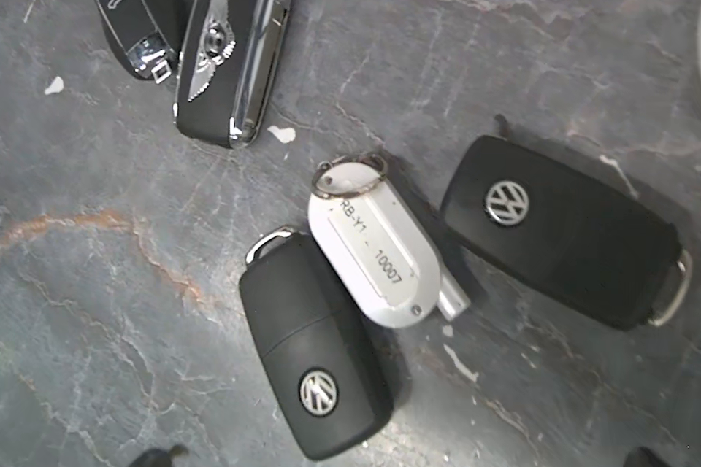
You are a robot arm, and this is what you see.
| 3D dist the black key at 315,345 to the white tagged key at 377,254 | 33 mm |
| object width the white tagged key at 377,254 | 31 mm |
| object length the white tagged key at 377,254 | 57 mm |
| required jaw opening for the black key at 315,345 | 36 mm |
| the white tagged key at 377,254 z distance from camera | 155 mm |
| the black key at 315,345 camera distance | 153 mm |
